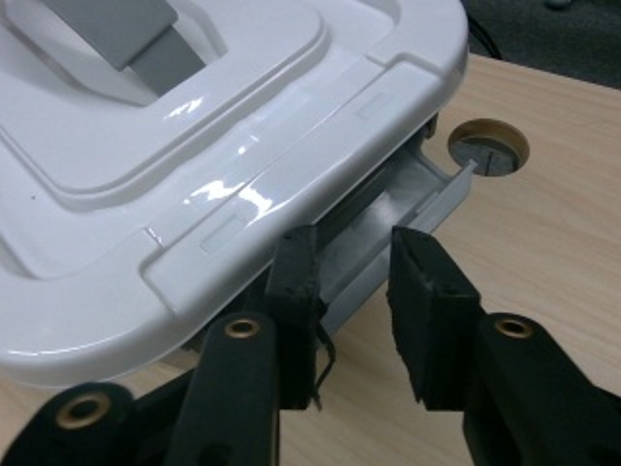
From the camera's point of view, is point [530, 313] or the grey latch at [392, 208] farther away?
Point [530, 313]
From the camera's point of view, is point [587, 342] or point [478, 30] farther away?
Point [478, 30]
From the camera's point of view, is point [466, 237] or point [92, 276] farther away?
Point [466, 237]
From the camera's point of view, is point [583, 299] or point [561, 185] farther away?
Point [561, 185]
